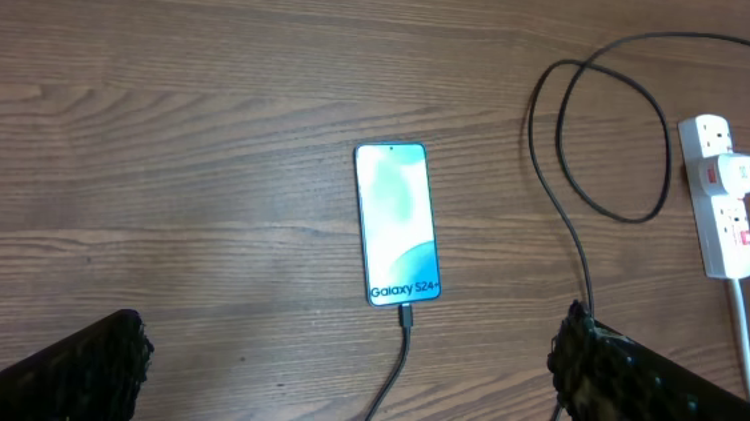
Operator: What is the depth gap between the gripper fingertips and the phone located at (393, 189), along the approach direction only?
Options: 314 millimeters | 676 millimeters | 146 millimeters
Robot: 314 millimeters
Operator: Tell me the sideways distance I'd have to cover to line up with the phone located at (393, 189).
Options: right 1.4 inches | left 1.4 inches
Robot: right 1.4 inches
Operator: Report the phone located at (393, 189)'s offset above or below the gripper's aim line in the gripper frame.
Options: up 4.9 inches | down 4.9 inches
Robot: down 4.9 inches
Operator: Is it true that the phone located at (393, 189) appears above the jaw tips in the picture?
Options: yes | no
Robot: yes
